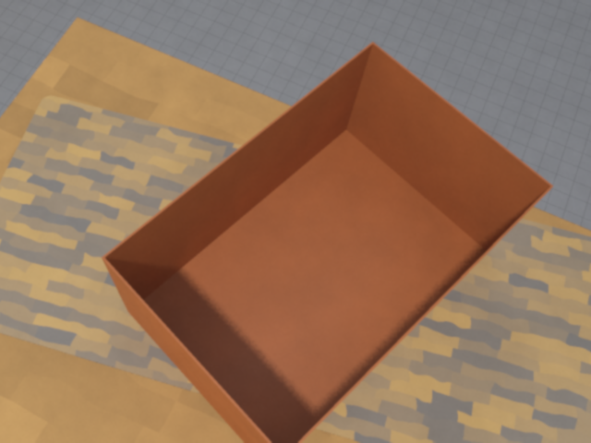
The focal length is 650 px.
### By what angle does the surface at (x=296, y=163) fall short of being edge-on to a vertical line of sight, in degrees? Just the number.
0

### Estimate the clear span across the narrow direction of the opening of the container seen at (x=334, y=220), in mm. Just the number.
179

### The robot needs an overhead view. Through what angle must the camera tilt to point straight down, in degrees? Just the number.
25

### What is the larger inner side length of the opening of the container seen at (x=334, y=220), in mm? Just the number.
280

